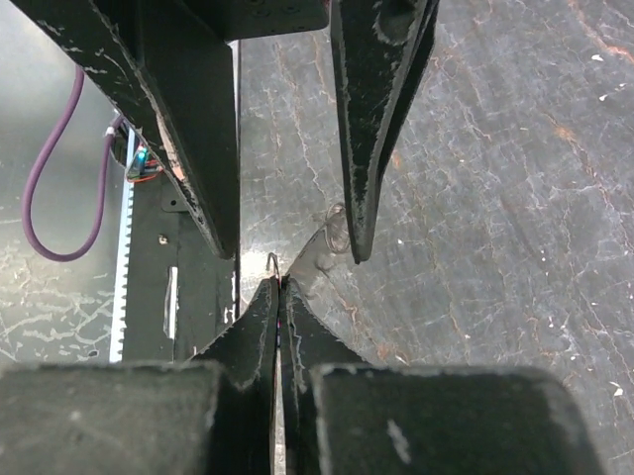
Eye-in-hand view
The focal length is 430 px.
From where this photo was taken, how far away is the point at [232, 94]? Use a full sentence.
The camera is separated from the point at [232, 94] by 159 mm.
Judging from the image, how far is the point at [32, 353] from the point at [608, 144]? Use a full sentence.
Measured in 3D, the distance from the point at [32, 353] to the point at [608, 144] is 614 mm.
I'm trying to tell which is farther from the camera, the point at [631, 158] or the point at [633, 404]. Use a full sentence.
Ranking the point at [631, 158] and the point at [633, 404] by depth, the farther comes out as the point at [631, 158].
the depth at the point at [461, 90]? Answer in a sentence.
The distance between the camera and the point at [461, 90] comes out to 467 mm.
Work out how far the point at [232, 94] is from the point at [143, 261]. Use a full sentence.
The point at [232, 94] and the point at [143, 261] sit about 319 mm from each other.
What's the depth to the point at [143, 261]? Use a full sentence.
Relative to the camera, the point at [143, 261] sits at a depth of 430 mm.
